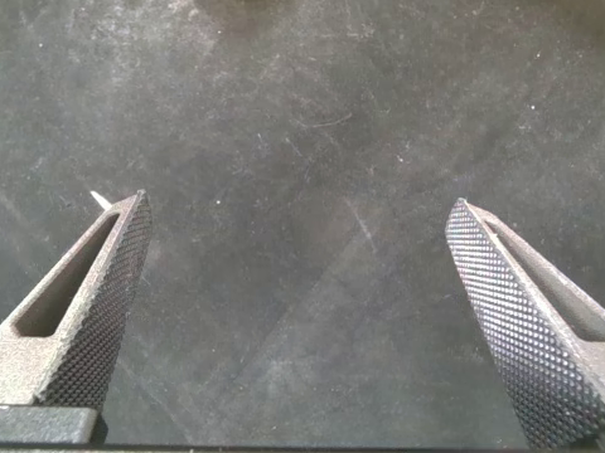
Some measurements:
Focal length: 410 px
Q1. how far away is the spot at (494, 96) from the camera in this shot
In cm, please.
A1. 23.7

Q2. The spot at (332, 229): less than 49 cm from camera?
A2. Yes.

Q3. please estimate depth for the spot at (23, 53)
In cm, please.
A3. 26.6

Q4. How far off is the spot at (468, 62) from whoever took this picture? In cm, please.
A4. 24.1

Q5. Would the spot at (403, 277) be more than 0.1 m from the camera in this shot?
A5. Yes.

